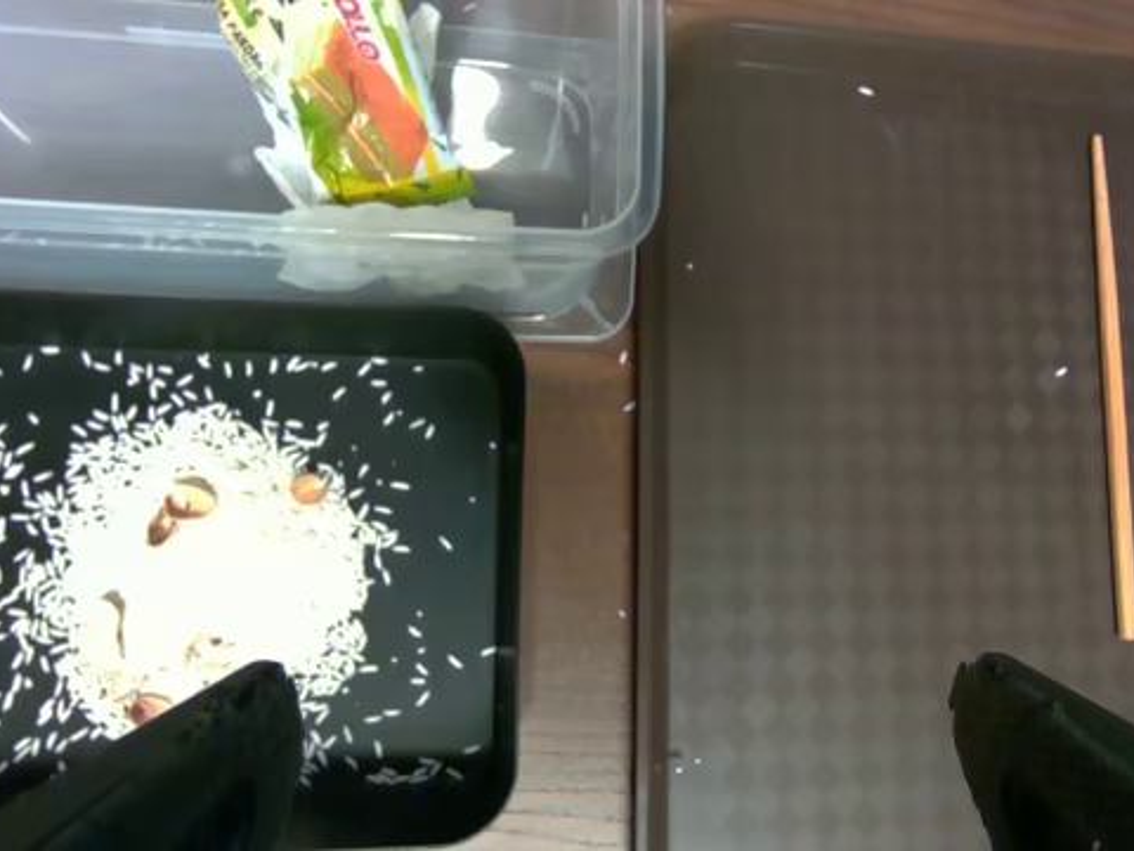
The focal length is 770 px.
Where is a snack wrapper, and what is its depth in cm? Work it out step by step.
Position in the image: (324, 50)
Opposite edges: (272, 126), (421, 66)
Size in the image = √((421 - 272)² + (126 - 66)²) = 161 px
Actual size ≈ 5.6 cm
Depth = focal length · actual size / size in the image = 770 · 5.6 / 161 = 26.8 cm
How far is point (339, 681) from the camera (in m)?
0.292
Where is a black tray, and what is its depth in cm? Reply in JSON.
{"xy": [452, 367], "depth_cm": 31.9}
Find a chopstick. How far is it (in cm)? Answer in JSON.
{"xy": [1113, 365], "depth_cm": 35.7}
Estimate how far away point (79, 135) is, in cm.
31.7
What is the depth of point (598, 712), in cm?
30.5
